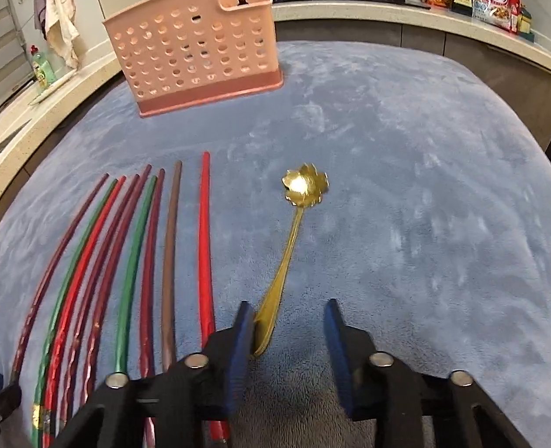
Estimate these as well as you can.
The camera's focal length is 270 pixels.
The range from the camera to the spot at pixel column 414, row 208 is 15.5 cm.
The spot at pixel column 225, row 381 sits 7.0 cm from the camera.
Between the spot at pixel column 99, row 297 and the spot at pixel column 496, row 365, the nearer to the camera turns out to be the spot at pixel column 496, row 365.
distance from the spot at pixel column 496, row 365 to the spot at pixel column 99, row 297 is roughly 23.2 cm
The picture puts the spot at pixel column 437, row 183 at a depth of 16.6 cm.
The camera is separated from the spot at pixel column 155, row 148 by 24.1 cm.
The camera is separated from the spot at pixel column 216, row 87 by 27.3 cm.
